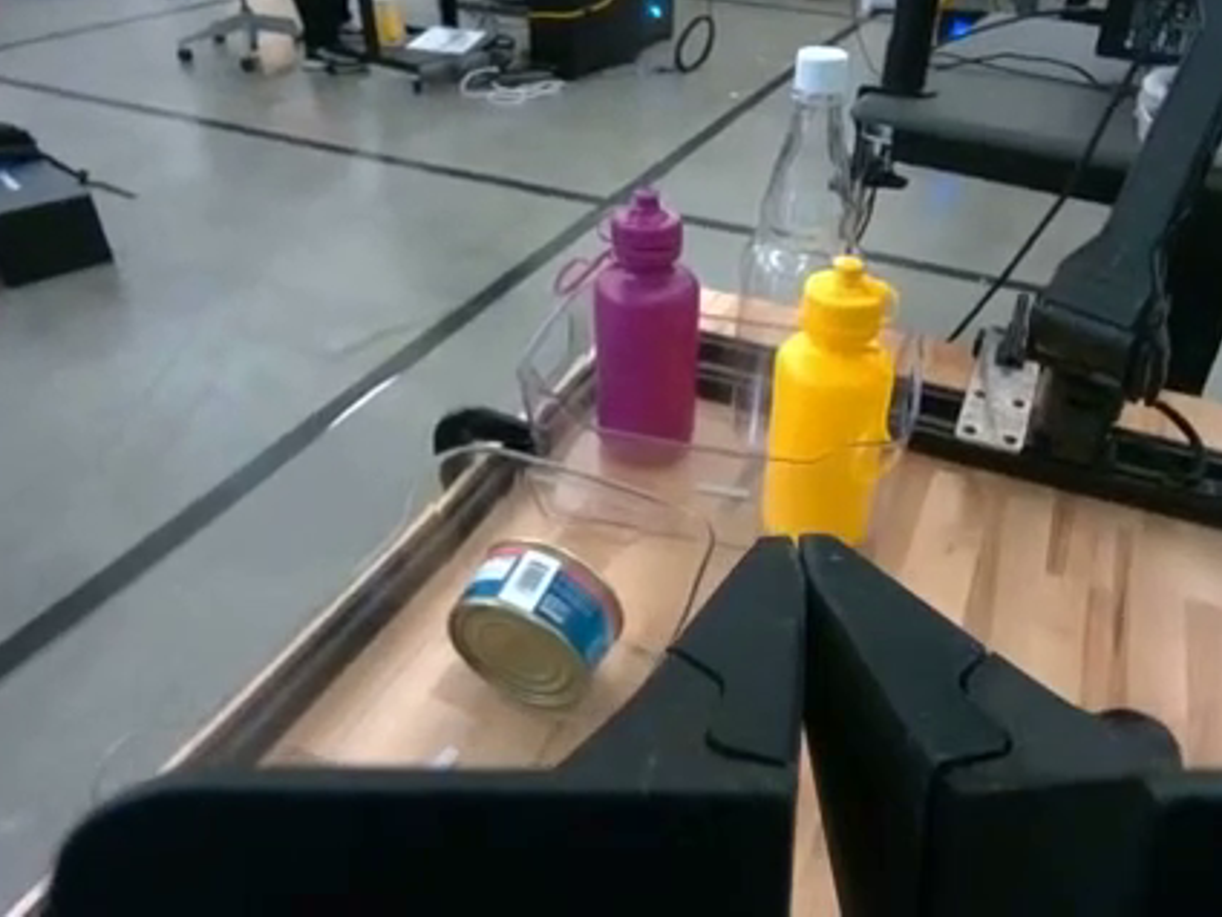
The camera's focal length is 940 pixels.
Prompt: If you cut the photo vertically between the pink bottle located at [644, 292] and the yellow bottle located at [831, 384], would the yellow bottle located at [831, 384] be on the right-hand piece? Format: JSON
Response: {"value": "yes"}

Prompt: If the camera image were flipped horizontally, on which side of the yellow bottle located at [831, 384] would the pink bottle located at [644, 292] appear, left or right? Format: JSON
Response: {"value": "right"}

